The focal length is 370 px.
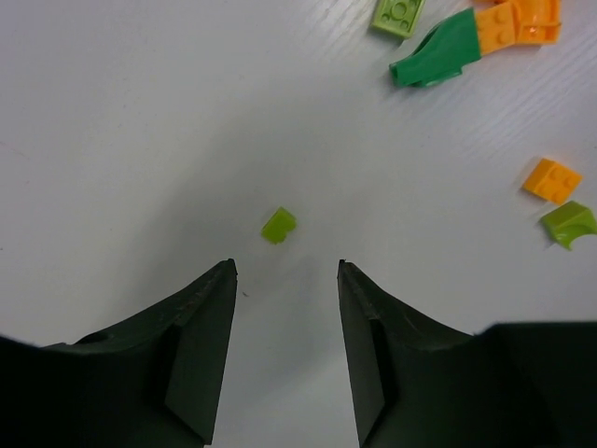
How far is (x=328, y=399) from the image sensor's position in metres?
0.225

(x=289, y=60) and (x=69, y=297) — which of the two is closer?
(x=289, y=60)

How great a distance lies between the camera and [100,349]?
6.1 centimetres

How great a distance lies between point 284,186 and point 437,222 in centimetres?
7.8

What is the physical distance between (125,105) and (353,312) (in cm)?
13.6

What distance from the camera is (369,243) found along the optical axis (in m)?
0.186

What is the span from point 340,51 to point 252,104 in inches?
1.73

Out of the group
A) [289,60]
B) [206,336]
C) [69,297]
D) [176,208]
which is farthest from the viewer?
[69,297]

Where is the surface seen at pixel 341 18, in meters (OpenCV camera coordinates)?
(0.016, -0.085, 0.150)

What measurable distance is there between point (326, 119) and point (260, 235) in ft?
0.214

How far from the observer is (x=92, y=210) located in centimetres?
18.5

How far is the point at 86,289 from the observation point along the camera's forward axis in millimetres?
202

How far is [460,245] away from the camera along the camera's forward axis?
18.5cm

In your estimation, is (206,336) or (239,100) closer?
(206,336)

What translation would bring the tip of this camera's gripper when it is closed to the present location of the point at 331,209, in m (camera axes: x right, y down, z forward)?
(0.021, -0.026, 0.031)

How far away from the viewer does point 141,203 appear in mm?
182

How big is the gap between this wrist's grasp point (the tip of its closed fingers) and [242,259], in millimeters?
49

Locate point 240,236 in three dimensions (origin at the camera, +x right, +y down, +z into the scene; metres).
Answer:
(-0.032, 0.006, 0.187)

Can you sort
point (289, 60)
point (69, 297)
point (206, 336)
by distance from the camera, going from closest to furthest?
point (206, 336) < point (289, 60) < point (69, 297)

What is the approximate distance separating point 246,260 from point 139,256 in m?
0.057

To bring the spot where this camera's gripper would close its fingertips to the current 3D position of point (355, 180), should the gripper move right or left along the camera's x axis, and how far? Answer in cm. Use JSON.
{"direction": "right", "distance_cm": 3.2}

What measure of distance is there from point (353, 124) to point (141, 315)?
0.390ft

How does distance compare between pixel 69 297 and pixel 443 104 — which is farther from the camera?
pixel 69 297

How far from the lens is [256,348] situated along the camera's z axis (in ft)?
0.699

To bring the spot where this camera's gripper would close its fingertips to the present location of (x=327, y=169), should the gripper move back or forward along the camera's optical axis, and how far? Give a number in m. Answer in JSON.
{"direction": "forward", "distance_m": 0.024}

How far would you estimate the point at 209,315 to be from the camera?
0.356 ft

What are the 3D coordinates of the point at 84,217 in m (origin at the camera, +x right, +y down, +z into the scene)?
(-0.112, -0.003, 0.186)
